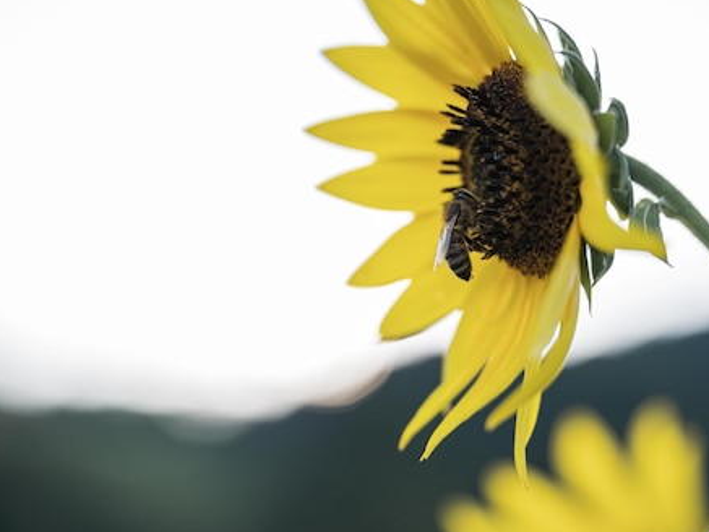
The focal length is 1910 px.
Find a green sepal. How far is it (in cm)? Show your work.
Pixel: (580, 70)
Edges: (549, 20), (599, 107)
Apparent size = √((599 − 549)² + (107 − 20)²) = 100 px
Actual size ≈ 1.4 cm
Depth = focal length × actual size / apparent size = 1910 × 1.4 / 100 = 26.7 cm
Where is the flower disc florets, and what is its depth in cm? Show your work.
Pixel: (511, 174)
Edges: (487, 77), (537, 276)
Apparent size = √((537 − 487)² + (276 − 77)²) = 205 px
Actual size ≈ 3.3 cm
Depth = focal length × actual size / apparent size = 1910 × 3.3 / 205 = 30.7 cm
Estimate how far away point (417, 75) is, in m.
0.311
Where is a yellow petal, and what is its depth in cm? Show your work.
Pixel: (545, 331)
Edges: (492, 429), (580, 237)
Apparent size = √((580 − 492)² + (429 − 237)²) = 211 px
Actual size ≈ 2.8 cm
Depth = focal length × actual size / apparent size = 1910 × 2.8 / 211 = 25.3 cm
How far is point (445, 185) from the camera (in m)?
0.319
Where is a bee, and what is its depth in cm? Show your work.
Pixel: (456, 234)
Edges: (453, 271), (463, 188)
Apparent size = √((463 − 453)² + (271 − 188)²) = 84 px
Actual size ≈ 1.3 cm
Depth = focal length × actual size / apparent size = 1910 × 1.3 / 84 = 29.6 cm
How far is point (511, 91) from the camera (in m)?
0.308
